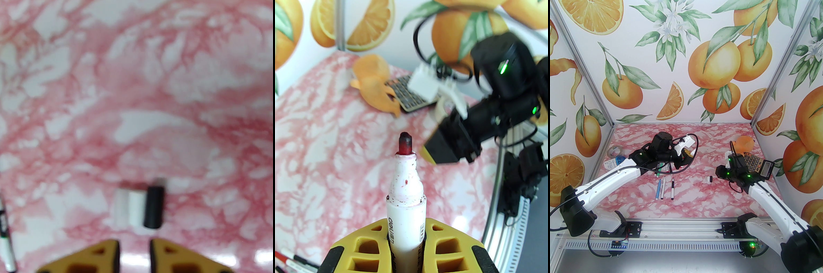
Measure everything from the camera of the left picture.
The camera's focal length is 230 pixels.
Point column 137, row 205 sits 197mm from the camera.
From where the picture was taken, the white cap at pixel column 136, row 207 is about 198mm away.
Looking through the camera, the black cap at pixel column 153, row 206 is about 191mm away.
